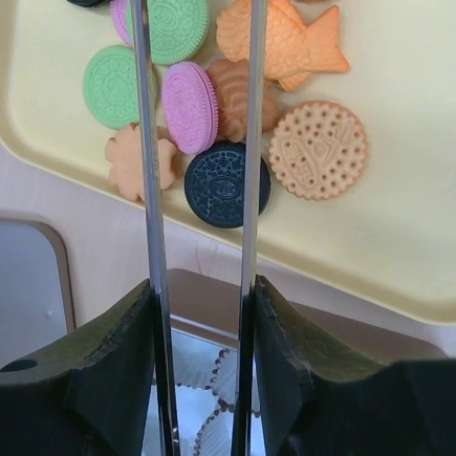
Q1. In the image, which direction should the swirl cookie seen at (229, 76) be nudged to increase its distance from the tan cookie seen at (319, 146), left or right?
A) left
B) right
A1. A)

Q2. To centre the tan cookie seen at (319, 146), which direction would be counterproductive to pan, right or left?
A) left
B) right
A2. A)

